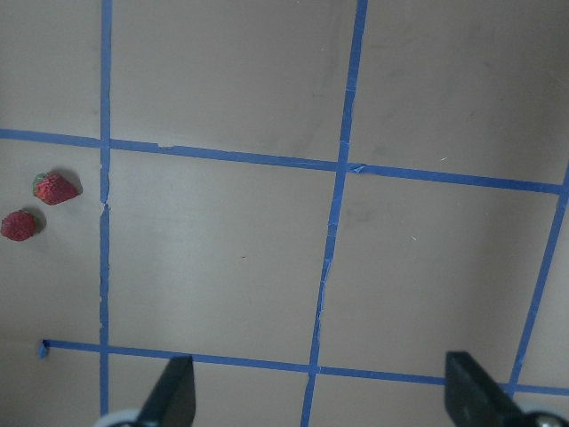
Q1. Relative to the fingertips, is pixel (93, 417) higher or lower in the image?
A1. Pixel (93, 417) is lower in the image.

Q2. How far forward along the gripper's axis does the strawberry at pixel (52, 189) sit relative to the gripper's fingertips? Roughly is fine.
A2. 25cm more.

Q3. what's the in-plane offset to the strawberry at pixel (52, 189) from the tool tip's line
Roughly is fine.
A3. Move the gripper 24cm left and 6cm up.

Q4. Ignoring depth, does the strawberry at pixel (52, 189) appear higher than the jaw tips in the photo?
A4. Yes.

